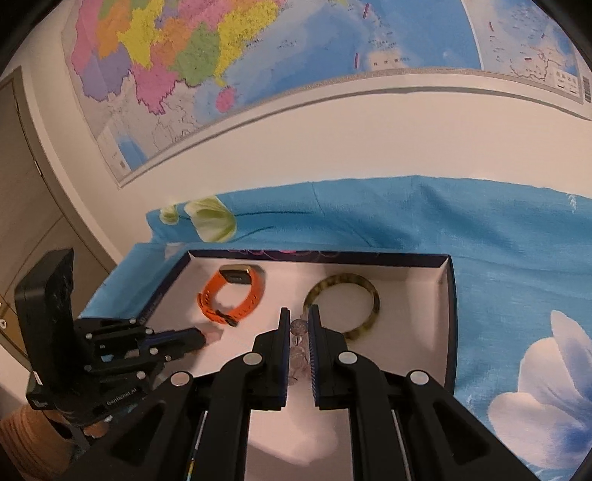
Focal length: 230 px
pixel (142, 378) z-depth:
113mm.
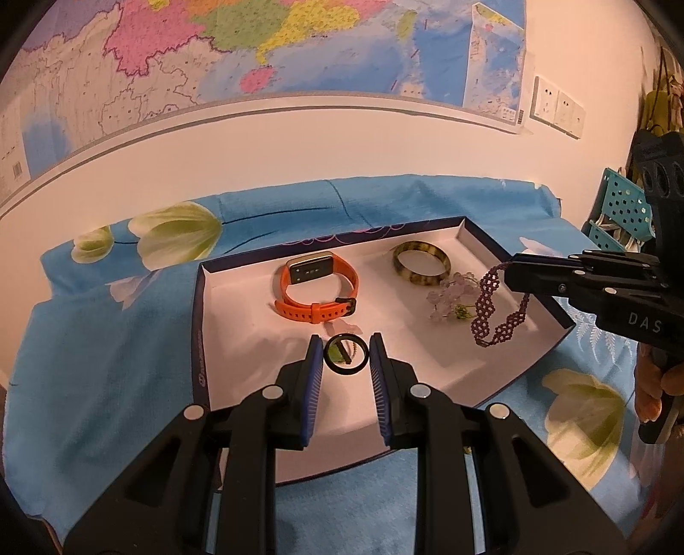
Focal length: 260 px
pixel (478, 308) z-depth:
155mm.
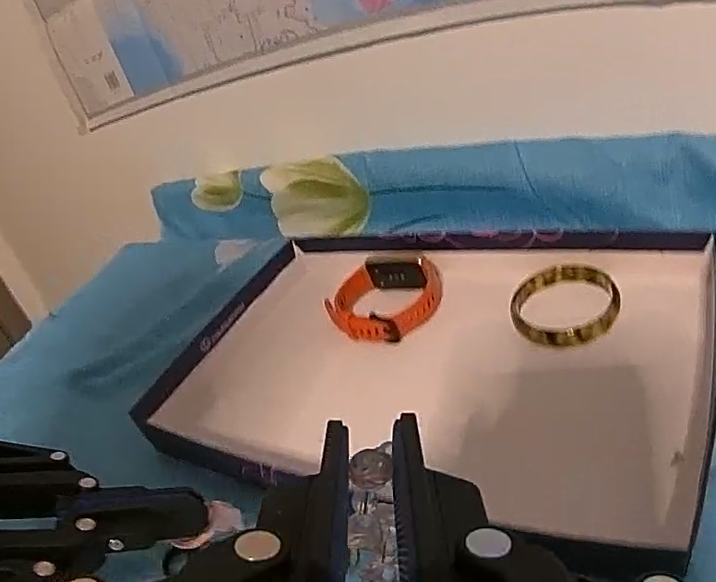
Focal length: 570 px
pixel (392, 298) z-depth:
368mm.
